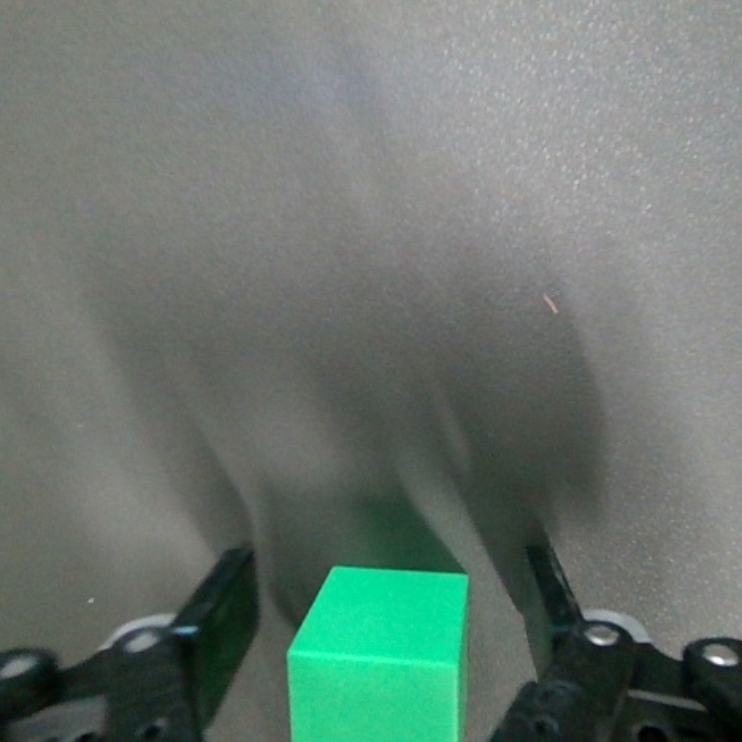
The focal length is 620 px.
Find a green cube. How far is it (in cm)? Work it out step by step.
Position in the image: (379, 655)
Edges: (287, 652), (465, 658)
Span in pixels = sqrt((465 - 287)**2 + (658 - 652)**2) = 178 px
True span ~ 3.5 cm
Depth = focal length * true span / span in pixels = 620 * 3.5 / 178 = 12.2 cm
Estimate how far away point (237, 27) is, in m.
0.13
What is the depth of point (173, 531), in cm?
15.7
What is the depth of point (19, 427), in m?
0.16
